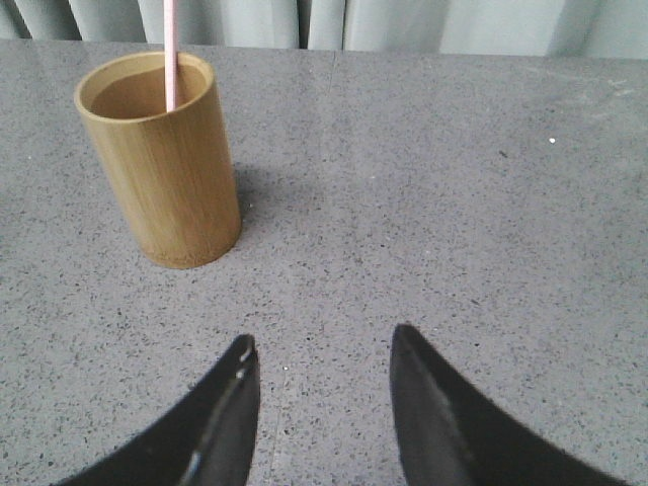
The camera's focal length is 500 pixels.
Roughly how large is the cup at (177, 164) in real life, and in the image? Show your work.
True size ≈ 14.6 cm
Edge pixels: (130, 55), (218, 257)
Size in the image = √((218 - 130)² + (257 - 55)²) = 220 px
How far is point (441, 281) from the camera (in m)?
0.35
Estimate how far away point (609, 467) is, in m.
0.27
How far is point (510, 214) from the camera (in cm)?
39.9
